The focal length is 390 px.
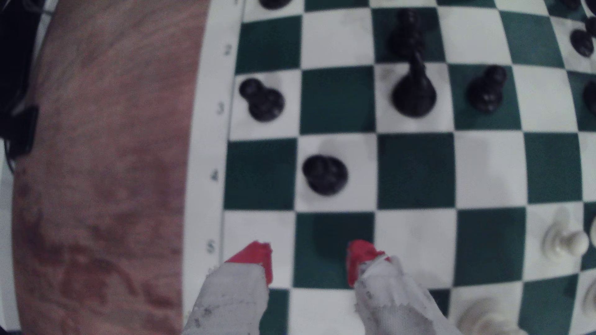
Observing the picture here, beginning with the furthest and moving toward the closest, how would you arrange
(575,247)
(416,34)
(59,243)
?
(59,243) → (416,34) → (575,247)

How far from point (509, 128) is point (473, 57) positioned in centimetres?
4.2

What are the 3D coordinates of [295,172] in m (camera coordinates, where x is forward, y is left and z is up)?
(0.183, 0.009, 0.001)

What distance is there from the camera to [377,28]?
188mm

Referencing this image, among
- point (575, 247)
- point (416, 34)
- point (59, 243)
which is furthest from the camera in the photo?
point (59, 243)

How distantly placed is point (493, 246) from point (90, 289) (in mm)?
234

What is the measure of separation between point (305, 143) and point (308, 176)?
3.2 centimetres

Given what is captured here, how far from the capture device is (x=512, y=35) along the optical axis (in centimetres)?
17.1

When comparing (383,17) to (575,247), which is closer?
(575,247)

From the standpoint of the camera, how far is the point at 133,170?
8.04 inches

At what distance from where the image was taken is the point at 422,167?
0.558 feet

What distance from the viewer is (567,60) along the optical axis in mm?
161

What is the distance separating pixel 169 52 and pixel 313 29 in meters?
0.09

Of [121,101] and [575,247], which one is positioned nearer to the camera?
[575,247]

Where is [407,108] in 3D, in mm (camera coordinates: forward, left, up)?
(169, -43, 31)

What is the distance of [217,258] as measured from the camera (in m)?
0.18

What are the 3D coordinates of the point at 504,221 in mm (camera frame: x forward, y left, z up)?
(157, -89, -22)

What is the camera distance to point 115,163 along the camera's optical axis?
209 mm

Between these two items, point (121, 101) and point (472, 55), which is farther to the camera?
point (121, 101)

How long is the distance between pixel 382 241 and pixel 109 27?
0.25 meters

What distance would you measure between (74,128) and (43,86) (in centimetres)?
8.7

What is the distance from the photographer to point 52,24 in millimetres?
270

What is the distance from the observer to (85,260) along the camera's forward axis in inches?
7.92
